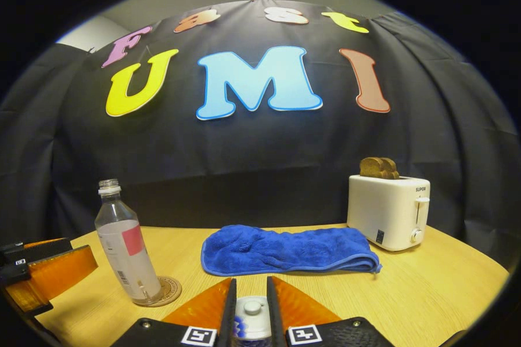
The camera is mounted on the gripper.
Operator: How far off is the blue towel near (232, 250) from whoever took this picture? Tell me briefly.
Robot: Maybe 34.7 centimetres.
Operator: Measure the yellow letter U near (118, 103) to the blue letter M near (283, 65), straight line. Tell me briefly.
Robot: Around 62.4 centimetres, point to point.
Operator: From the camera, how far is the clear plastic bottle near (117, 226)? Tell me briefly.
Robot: The depth is 17.5 centimetres.
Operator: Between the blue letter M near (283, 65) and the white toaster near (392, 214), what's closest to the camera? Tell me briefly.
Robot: The white toaster is closest.
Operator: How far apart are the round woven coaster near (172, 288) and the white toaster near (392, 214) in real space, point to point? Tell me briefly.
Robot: Roughly 41.2 centimetres.
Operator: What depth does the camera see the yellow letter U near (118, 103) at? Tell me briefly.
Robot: Estimated at 48.4 centimetres.
